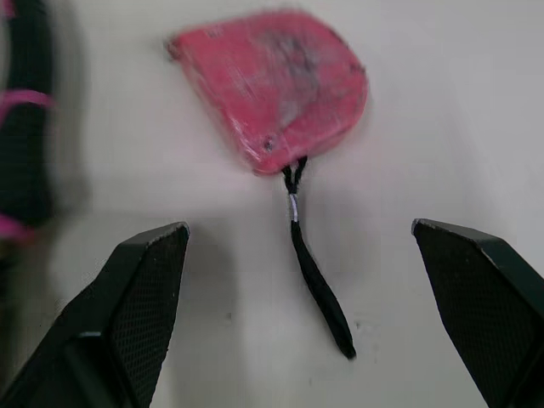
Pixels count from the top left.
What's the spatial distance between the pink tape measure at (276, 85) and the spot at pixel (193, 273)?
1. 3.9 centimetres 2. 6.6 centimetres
2
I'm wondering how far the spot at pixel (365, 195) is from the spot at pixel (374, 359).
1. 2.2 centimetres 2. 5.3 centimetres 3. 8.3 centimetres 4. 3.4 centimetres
2
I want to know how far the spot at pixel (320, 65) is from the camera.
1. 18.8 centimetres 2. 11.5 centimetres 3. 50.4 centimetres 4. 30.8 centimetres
2
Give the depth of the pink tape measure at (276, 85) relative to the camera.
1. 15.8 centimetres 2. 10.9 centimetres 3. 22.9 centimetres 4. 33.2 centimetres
2
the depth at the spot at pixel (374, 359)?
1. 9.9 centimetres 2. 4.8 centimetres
1
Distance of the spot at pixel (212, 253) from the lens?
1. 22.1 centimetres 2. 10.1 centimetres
2
